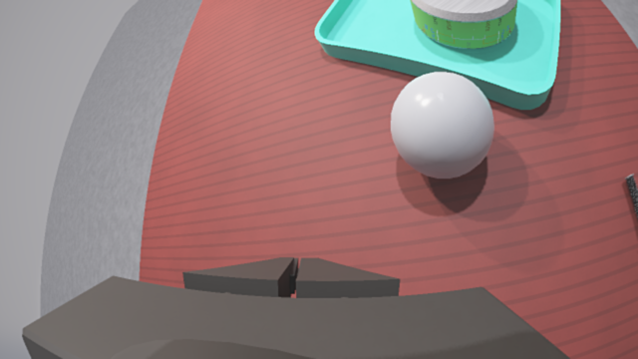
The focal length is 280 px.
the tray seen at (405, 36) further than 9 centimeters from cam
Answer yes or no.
yes
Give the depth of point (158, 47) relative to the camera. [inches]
83.4
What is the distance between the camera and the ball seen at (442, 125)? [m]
0.113
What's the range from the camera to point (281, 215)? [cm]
19.6
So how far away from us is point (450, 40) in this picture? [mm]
168
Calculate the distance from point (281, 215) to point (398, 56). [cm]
13.8
